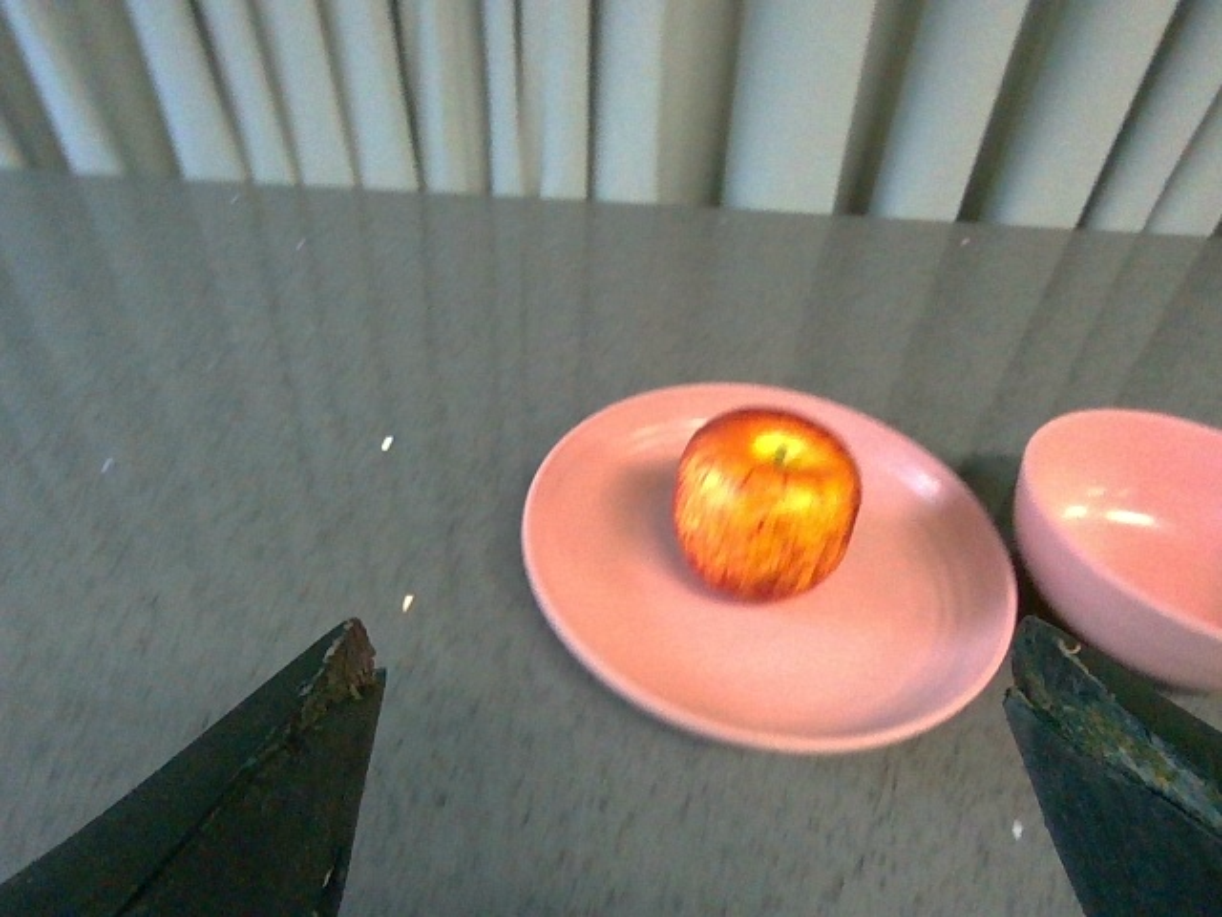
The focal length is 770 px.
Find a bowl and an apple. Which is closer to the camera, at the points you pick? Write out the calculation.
Bowl: at (1127, 533), depth ≈ 34.4 cm
Apple: at (766, 503), depth ≈ 26.3 cm
Comparison: 26.3 < 34.4
Closer to the camera: apple
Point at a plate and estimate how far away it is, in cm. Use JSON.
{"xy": [611, 574], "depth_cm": 31.3}
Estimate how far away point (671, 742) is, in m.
0.264
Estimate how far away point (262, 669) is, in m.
0.277
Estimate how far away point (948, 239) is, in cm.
62.5
